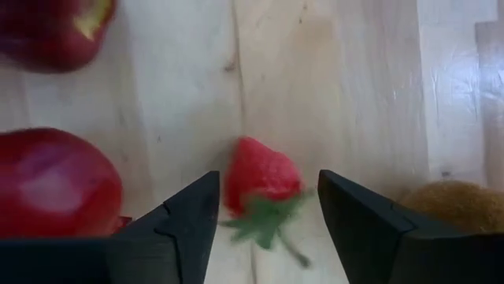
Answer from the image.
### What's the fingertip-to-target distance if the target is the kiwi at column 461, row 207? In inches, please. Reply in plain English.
Roughly 2.8 inches.

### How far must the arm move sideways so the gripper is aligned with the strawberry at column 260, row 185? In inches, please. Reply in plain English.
About 0.3 inches to the left.

